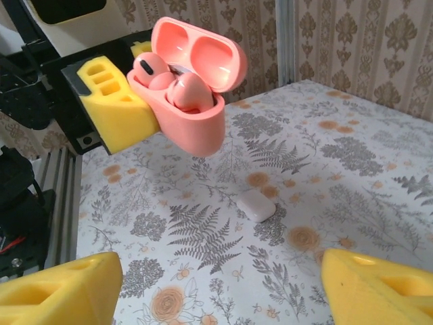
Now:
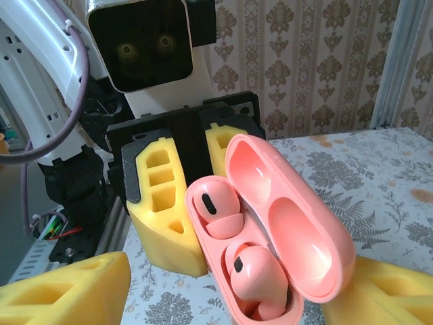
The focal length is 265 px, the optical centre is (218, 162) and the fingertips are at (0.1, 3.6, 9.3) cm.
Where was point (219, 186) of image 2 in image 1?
[152, 55]
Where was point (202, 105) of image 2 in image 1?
[122, 37]
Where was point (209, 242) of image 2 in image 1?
[153, 93]
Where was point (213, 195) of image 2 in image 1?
[148, 60]
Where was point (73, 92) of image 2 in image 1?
out of view
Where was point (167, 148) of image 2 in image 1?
[102, 62]
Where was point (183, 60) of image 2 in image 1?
out of view
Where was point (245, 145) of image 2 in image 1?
[167, 25]
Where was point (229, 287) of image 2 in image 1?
[173, 106]
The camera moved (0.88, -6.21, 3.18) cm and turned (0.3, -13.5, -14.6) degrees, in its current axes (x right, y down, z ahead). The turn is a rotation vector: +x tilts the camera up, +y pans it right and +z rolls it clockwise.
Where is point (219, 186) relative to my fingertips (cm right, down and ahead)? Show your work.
In image 1: (152, 55)
Lens distortion: small
With the camera's turn undone = (152, 55) rotated by (-0.3, 13.5, 14.6) degrees = (243, 53)
Parallax in y = 53 - 186 = -133 px
Pixels from centre = 53 - 162 = -109 px
Depth = (focal length × move down - pixels from centre × move ahead) / parallax = (265 × (-6.21) - (-109) × 3.18) / (-133) = (-1645.65 - (-346.62)) / (-133) = -1299.03 / (-133) = 9.8 cm
Right of the camera = (x - centre x) × depth / focal length = (219 - 218) × 9.8 / 265 = 0.0 cm
Down from the camera = (y - centre y) × depth / focal length = (186 - 162) × 9.8 / 265 = 0.9 cm
From the fingertips = (right, down, depth) - fingertips = (0.0, 0.9, 9.8) - (0.1, 3.6, 9.3) = (-0.1, -2.7, 0.5) cm
Would closing now pinch that exact spot? no
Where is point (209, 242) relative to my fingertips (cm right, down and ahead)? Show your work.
In image 1: (153, 93)
Lens distortion: small
With the camera's turn undone = (153, 93) rotated by (-0.3, 13.5, 14.6) degrees = (235, 90)
Parallax in y = 90 - 242 = -152 px
Pixels from centre = 90 - 162 = -72 px
Depth = (focal length × move down - pixels from centre × move ahead) / parallax = (265 × (-6.21) - (-72) × 3.18) / (-152) = (-1645.65 - (-228.96)) / (-152) = -1416.69 / (-152) = 9.3 cm
Right of the camera = (x - centre x) × depth / focal length = (209 - 218) × 9.3 / 265 = -0.3 cm
Down from the camera = (y - centre y) × depth / focal length = (242 - 162) × 9.3 / 265 = 2.8 cm
From the fingertips = (right, down, depth) - fingertips = (-0.3, 2.8, 9.3) - (0.1, 3.6, 9.3) = (-0.4, -0.8, 0.0) cm
Would closing now pinch that exact spot? yes
